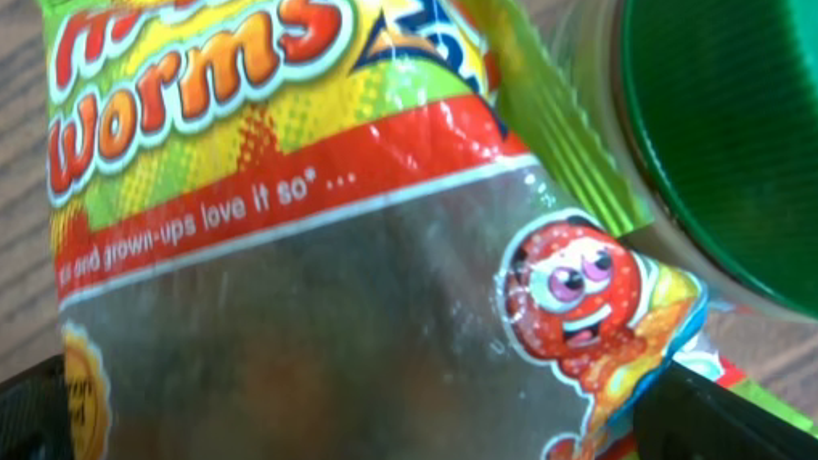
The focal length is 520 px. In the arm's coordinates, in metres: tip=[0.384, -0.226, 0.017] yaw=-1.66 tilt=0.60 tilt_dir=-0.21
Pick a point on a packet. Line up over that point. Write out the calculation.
Packet: at (362, 319)
Spot straight below the gripper: (346, 387)
Error right in the image ≈ 0.000 m
Error up in the image ≈ 0.015 m
Image right, in the arm's axes = (cos(yaw), sin(yaw)) = (cos(-1.66), sin(-1.66)) = (-0.089, -0.996)
Image up, in the arm's axes = (-sin(yaw), cos(yaw)) = (0.996, -0.089)
Move = error right × image right + error up × image up = 0.000 × (-0.089, -0.996) + 0.015 × (0.996, -0.089) = (0.015, -0.001) m
Target = tip + move = (0.384, -0.226) + (0.015, -0.001) = (0.399, -0.227) m
Distance to move = √(0.015² + (-0.001)²) = 0.015 m
Lined up before moving (within 0.02 m)? 0.015 < 0.02, so yes
